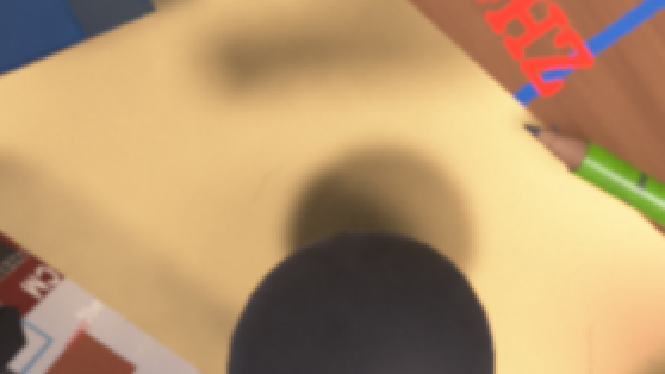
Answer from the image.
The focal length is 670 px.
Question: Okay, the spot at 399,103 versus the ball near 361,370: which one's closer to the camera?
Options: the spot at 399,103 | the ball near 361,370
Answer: the ball near 361,370

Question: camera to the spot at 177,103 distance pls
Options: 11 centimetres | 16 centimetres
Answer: 16 centimetres

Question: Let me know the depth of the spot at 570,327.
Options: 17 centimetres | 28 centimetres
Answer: 17 centimetres

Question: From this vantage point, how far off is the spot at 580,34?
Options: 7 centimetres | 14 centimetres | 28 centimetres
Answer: 14 centimetres

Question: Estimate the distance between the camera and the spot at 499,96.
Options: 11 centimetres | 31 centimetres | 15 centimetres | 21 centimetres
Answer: 15 centimetres

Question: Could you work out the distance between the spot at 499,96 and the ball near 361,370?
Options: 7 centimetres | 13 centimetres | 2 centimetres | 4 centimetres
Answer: 7 centimetres

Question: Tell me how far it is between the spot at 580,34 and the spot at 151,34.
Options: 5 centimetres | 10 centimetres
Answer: 10 centimetres

